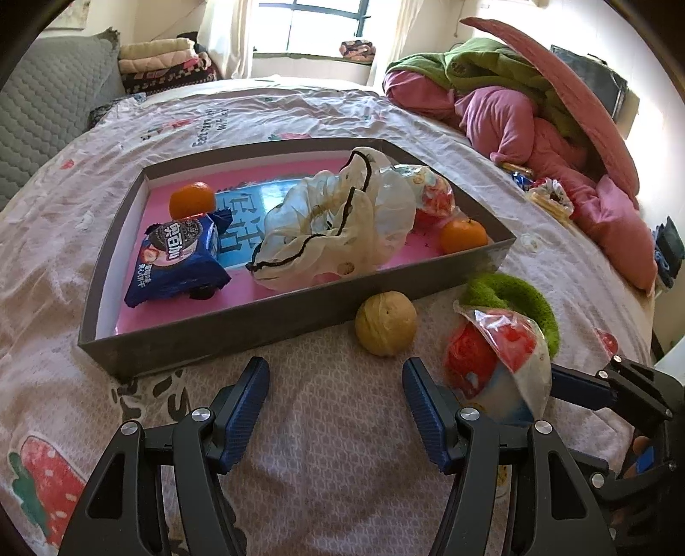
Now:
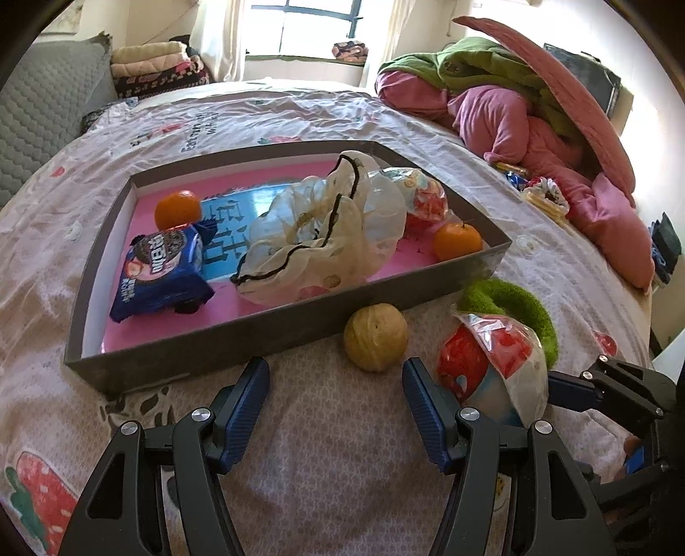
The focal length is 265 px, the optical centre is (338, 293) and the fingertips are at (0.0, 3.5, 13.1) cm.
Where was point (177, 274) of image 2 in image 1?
[194, 260]
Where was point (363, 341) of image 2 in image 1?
[375, 326]
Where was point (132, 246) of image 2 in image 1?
[148, 234]
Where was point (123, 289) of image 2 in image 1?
[139, 274]
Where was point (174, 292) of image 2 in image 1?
[190, 278]
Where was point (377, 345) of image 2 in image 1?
[388, 330]
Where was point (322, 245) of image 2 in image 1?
[337, 234]
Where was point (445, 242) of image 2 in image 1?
[452, 237]
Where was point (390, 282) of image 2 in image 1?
[399, 272]
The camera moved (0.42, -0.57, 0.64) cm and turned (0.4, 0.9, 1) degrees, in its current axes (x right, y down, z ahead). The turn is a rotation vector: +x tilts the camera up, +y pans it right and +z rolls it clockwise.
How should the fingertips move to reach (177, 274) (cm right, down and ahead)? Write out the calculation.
In image 1: (194, 260)
Lens distortion: too large to triangulate
Depth ~ 12.1 cm
Right of the camera ~ -8.5 cm
Down from the camera ~ -1.0 cm
Offset = (right, down, depth) - fingertips = (-8.5, -1.0, 12.1) - (0.0, 3.5, 13.1) = (-8.5, -4.5, -1.0) cm
Would closing now pinch that exact spot? no
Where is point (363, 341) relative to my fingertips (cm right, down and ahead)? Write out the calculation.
In image 1: (375, 326)
Lens distortion: small
Without the rotation = (375, 326) rotated by (-0.4, -0.9, -1) degrees = (371, 327)
Shift in y = 327 - 341 = -14 px
Pixels from centre = 327 - 293 = 34 px
Depth = (focal length * move down - pixels from centre * move ahead) / shift = (265 * (-0.57) - 34 * 0.64) / (-14) = (-151.05 - 21.76) / (-14) = -172.81 / (-14) = 12.3 cm
Right of the camera = (x - centre x) * depth / focal length = (363 - 338) * 12.3 / 265 = 1.2 cm
Down from the camera = (y - centre y) * depth / focal length = (341 - 293) * 12.3 / 265 = 2.2 cm
Offset = (right, down, depth) - fingertips = (1.2, 2.2, 12.3) - (0.0, 3.5, 13.1) = (1.2, -1.3, -0.8) cm
Would closing now pinch that exact spot? maybe
